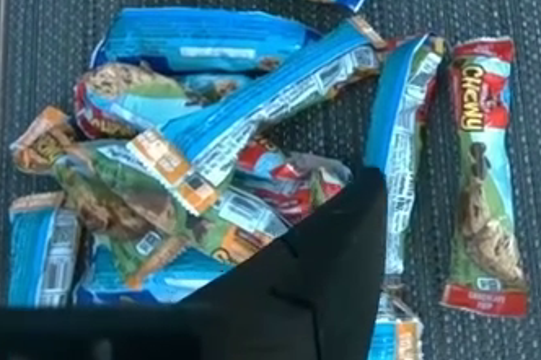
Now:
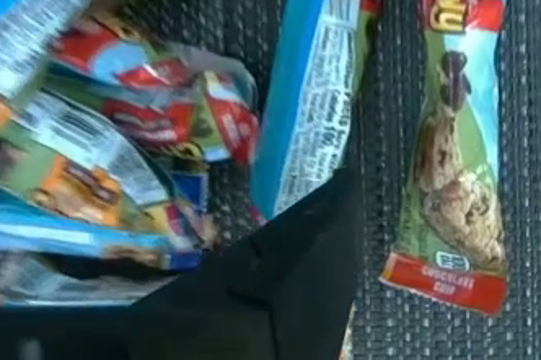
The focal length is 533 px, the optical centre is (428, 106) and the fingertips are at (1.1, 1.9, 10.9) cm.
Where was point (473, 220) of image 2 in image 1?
[500, 252]
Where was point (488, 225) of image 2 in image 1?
[510, 255]
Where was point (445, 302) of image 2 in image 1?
[486, 314]
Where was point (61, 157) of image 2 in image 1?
[234, 226]
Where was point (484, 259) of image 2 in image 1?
[510, 279]
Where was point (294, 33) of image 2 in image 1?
[377, 138]
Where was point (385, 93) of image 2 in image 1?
[434, 176]
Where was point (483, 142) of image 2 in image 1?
[502, 200]
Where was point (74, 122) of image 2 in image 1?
[241, 203]
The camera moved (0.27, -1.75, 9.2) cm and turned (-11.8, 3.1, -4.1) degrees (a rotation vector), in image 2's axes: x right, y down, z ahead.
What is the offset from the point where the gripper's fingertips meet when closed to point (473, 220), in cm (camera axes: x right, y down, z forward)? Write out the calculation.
Same point in image 1: (500, 252)
Lens distortion: small
With the camera's turn undone = (500, 252) rotated by (11.8, -3.1, 4.1) degrees = (462, 142)
Shift in y = 142 - 220 = -78 px
Pixels from centre = 142 - 106 = 36 px
Depth = (focal length * move down - pixels from centre * move ahead) / shift = (533 * (-1.75) - 36 * 9.2) / (-78) = (-932.75 - 331.2) / (-78) = -1263.95 / (-78) = 16.2 cm
Right of the camera = (x - centre x) * depth / focal length = (473 - 428) * 16.2 / 533 = 1.4 cm
Down from the camera = (y - centre y) * depth / focal length = (220 - 106) * 16.2 / 533 = 3.5 cm
From the fingertips = (right, down, depth) - fingertips = (1.4, 3.5, 16.2) - (1.1, 1.9, 10.9) = (0.3, 1.6, 5.3) cm
Would the fingertips close on that exact spot? no
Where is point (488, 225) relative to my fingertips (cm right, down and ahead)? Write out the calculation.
Same point in image 1: (510, 255)
Lens distortion: small
With the camera's turn undone = (510, 255) rotated by (11.8, -3.1, 4.1) degrees = (472, 145)
Shift in y = 145 - 225 = -80 px
Pixels from centre = 145 - 106 = 39 px
Depth = (focal length * move down - pixels from centre * move ahead) / shift = (533 * (-1.75) - 39 * 9.2) / (-80) = (-932.75 - 358.8) / (-80) = -1291.55 / (-80) = 16.1 cm
Right of the camera = (x - centre x) * depth / focal length = (488 - 428) * 16.1 / 533 = 1.8 cm
Down from the camera = (y - centre y) * depth / focal length = (225 - 106) * 16.1 / 533 = 3.6 cm
From the fingertips = (right, down, depth) - fingertips = (1.8, 3.6, 16.1) - (1.1, 1.9, 10.9) = (0.7, 1.7, 5.2) cm
Would the fingertips close on that exact spot? no
